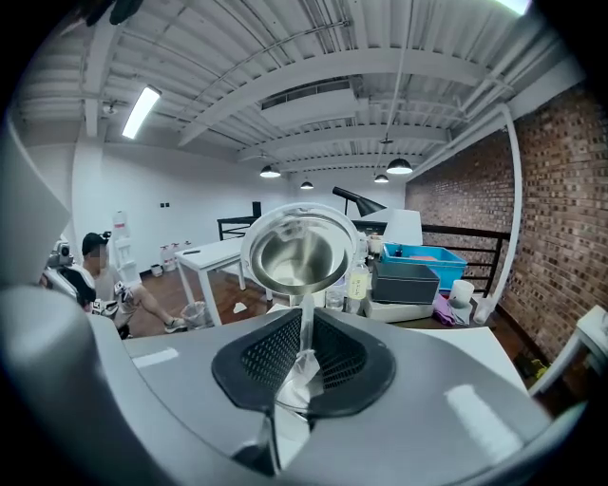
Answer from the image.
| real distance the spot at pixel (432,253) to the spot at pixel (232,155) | 5226 mm. |
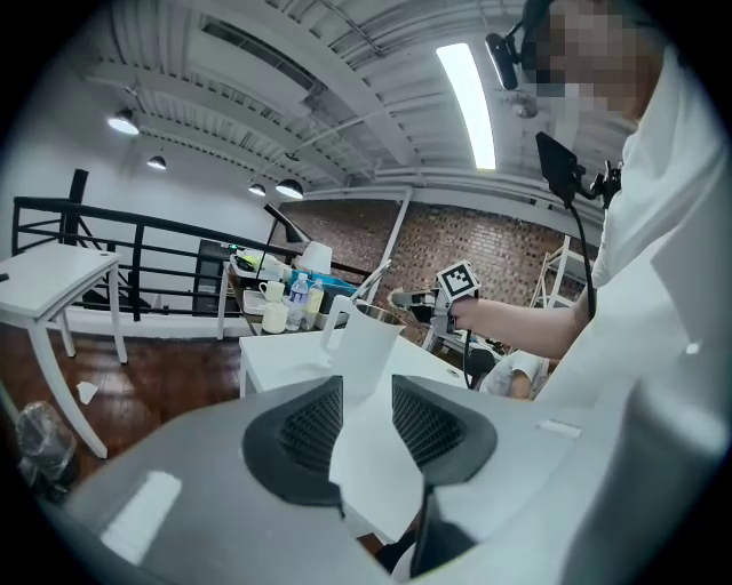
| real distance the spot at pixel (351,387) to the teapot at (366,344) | 132 mm. |
